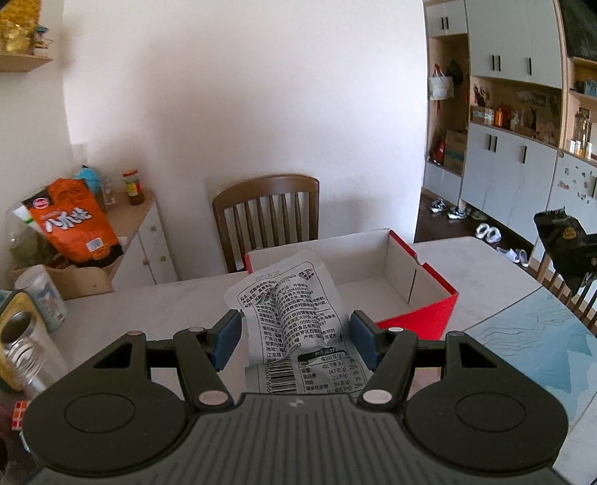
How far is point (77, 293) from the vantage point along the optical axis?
517 millimetres

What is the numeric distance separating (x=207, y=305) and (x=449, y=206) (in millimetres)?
2752

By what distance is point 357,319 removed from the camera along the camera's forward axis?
12.9cm

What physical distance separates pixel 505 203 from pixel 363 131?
1.65m

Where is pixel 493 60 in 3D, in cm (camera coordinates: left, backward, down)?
(-164.2, -146.9, -156.3)

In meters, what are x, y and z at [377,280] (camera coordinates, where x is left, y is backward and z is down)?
(-0.165, -0.549, 0.064)

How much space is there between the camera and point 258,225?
1172mm

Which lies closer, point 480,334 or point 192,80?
point 480,334

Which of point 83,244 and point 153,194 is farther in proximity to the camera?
point 153,194

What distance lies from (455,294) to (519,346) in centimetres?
20.8

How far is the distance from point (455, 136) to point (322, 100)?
198.1 centimetres

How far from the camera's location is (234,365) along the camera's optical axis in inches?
15.36

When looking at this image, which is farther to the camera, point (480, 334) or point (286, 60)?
point (286, 60)

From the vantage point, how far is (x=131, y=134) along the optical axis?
0.90 m

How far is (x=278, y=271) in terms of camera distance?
6.61 inches

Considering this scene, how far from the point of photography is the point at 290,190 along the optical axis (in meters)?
1.13

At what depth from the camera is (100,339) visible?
0.42 m
